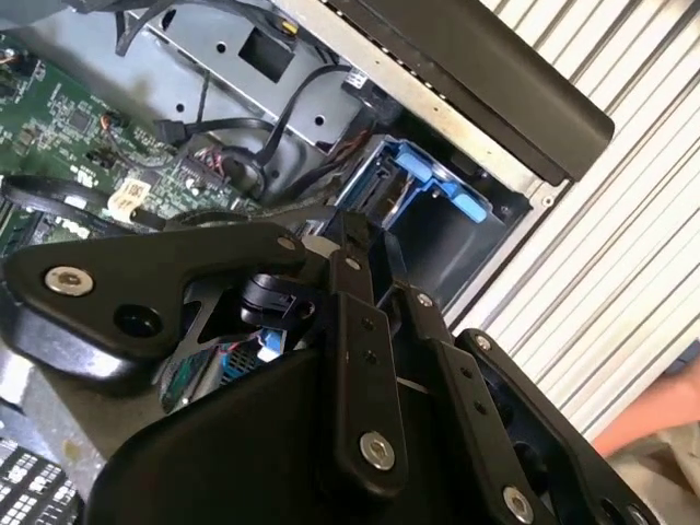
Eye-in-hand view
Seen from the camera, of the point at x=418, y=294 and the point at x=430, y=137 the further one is the point at x=430, y=137.
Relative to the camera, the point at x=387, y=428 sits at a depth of 6.9 centimeters.
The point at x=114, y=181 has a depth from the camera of 31.0 centimeters.
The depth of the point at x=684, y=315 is 39.3 centimeters.
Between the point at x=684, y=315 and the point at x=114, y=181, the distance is 49.6 centimeters.
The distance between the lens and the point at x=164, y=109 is 31.0 centimeters.
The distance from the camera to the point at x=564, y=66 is 32.4 centimeters.
